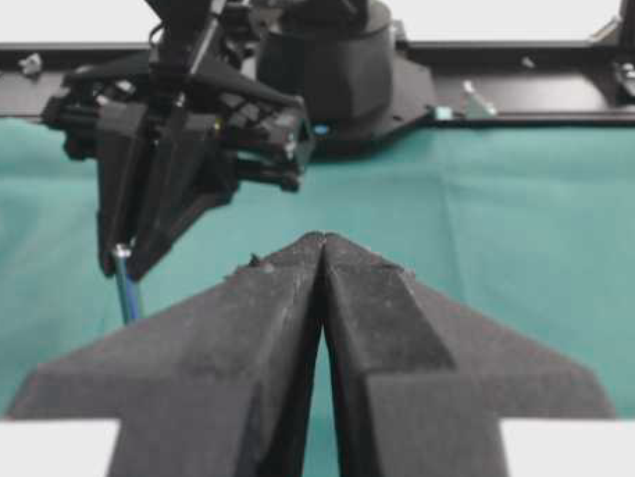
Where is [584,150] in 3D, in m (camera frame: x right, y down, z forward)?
(0.204, -0.067, 0.677)

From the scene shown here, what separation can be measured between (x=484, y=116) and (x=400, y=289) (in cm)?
64.2

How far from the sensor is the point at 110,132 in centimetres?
36.6

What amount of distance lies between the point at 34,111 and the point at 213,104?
1.234ft

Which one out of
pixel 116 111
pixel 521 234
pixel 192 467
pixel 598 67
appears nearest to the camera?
pixel 192 467

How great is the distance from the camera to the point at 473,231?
593 millimetres

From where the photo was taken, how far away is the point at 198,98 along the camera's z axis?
401 mm

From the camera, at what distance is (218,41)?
417 millimetres

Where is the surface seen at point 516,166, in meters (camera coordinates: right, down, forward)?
(0.148, -0.054, 0.657)

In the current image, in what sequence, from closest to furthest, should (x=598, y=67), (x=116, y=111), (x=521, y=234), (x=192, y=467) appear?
(x=192, y=467) < (x=116, y=111) < (x=521, y=234) < (x=598, y=67)

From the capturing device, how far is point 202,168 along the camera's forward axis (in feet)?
1.290

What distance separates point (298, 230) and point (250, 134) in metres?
0.199

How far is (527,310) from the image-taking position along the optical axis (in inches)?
20.83

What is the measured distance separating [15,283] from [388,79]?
0.319 meters

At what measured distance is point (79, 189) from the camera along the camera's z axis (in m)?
0.634

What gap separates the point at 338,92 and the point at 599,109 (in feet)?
0.760

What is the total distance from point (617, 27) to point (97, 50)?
1.572ft

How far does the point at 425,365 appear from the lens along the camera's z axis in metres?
0.065

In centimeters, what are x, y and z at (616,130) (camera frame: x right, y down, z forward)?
(23.7, -8.6, 70.1)

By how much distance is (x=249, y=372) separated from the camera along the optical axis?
0.064m

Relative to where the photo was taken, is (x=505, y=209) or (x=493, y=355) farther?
(x=505, y=209)

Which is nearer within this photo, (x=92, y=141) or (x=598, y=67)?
(x=92, y=141)

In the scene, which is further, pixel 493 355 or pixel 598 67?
pixel 598 67
